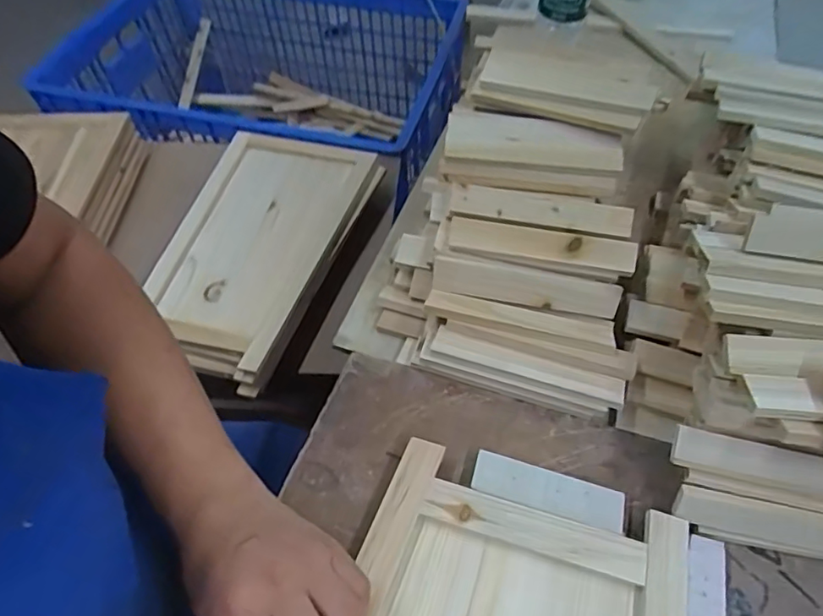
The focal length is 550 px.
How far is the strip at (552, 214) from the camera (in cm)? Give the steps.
Edge pixels: (449, 197), (632, 224)
Real size ≈ 16.0 cm
Apparent size = √((632 − 449)² + (224 − 197)²) = 185 px
Distance = focal length × real size ÷ apparent size = 550 × 16.0 ÷ 185 = 47.6 cm
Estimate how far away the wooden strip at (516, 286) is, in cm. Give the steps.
Edge pixels: (434, 269), (618, 304)
Real size ≈ 15.9 cm
Apparent size = √((618 − 434)² + (304 − 269)²) = 187 px
Distance = focal length × real size ÷ apparent size = 550 × 15.9 ÷ 187 = 46.8 cm
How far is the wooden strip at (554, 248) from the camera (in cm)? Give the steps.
Edge pixels: (447, 235), (636, 263)
Real size ≈ 16.1 cm
Apparent size = √((636 − 447)² + (263 − 235)²) = 191 px
Distance = focal length × real size ÷ apparent size = 550 × 16.1 ÷ 191 = 46.4 cm
